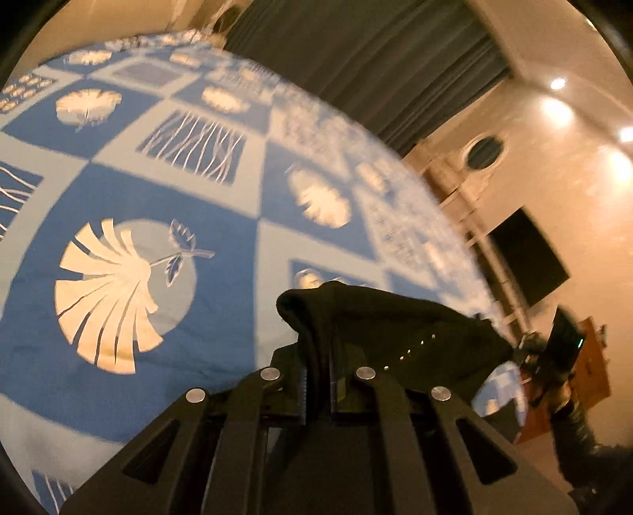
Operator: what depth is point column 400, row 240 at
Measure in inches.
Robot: 21.3
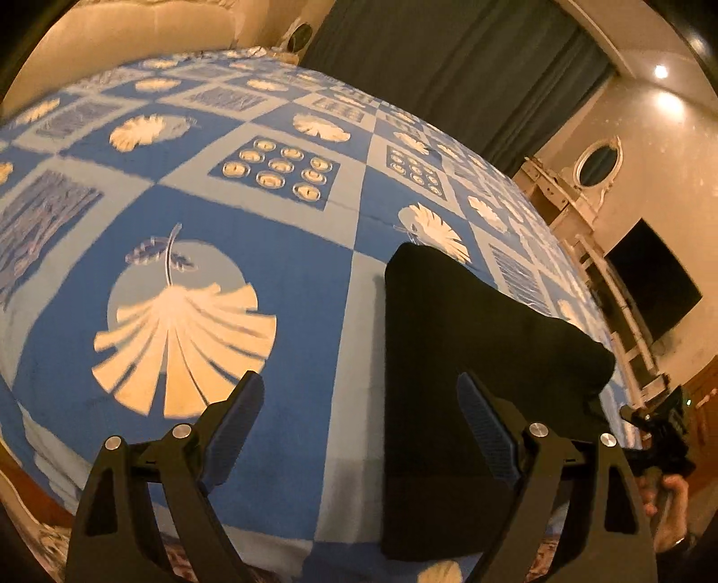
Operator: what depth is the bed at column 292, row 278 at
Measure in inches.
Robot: 8.6
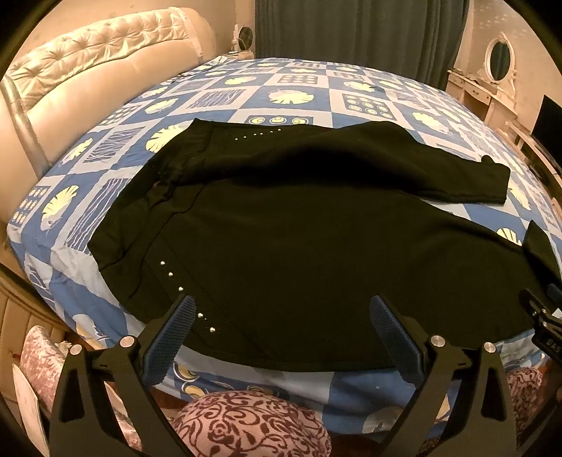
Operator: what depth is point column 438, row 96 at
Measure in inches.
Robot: 33.8
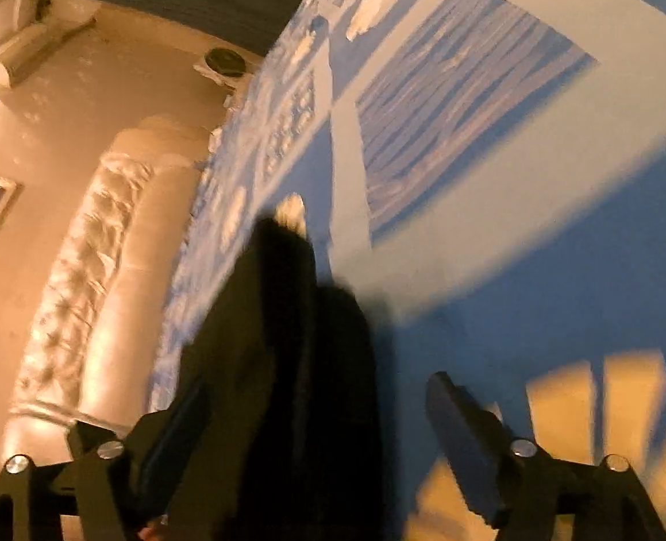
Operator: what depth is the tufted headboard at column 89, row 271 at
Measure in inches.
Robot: 48.0
